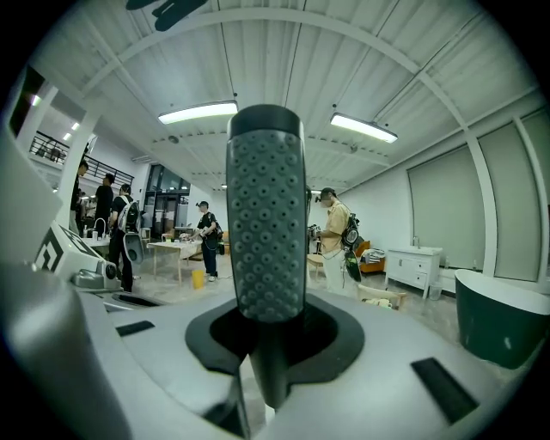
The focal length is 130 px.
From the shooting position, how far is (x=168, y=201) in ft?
17.035

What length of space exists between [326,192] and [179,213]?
630.6cm

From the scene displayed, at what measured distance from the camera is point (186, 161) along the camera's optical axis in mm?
3062

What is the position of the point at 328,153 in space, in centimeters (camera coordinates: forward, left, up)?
(275.3, -120.8, 162.6)

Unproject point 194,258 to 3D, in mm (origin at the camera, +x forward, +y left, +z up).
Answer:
(3730, 2691, -1175)

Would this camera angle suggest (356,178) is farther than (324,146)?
Yes

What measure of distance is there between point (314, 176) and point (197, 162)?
3692mm

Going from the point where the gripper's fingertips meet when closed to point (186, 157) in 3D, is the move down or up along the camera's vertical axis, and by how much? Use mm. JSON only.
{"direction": "up", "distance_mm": 1774}

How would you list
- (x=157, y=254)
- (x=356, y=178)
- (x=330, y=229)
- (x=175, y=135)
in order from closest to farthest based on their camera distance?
(x=330, y=229) → (x=175, y=135) → (x=157, y=254) → (x=356, y=178)

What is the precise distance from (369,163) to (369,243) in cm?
224.9

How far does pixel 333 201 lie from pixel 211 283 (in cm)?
261.5

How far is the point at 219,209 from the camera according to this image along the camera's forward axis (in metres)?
4.903

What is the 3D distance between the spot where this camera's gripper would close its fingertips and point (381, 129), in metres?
2.449

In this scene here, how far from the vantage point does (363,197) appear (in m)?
3.684

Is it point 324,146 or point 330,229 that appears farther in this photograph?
point 324,146

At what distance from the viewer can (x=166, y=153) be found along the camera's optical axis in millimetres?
2458

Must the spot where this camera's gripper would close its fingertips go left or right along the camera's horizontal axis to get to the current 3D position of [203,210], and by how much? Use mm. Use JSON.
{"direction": "left", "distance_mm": 1610}

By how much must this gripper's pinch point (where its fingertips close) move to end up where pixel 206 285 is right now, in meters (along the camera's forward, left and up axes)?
(2.040, 1.337, -1.155)

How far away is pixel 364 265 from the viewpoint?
106.65 inches

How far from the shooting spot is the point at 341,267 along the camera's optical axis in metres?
1.415

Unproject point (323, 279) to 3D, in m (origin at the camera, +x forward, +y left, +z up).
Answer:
(2.804, -1.073, -1.348)

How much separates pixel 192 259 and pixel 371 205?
19.077 feet

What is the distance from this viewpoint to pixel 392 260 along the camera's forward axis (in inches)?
82.93

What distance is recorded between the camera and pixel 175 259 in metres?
3.304

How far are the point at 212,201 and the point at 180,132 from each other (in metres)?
3.155

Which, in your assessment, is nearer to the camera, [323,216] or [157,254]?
[157,254]

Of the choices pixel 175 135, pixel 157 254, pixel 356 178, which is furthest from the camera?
pixel 356 178
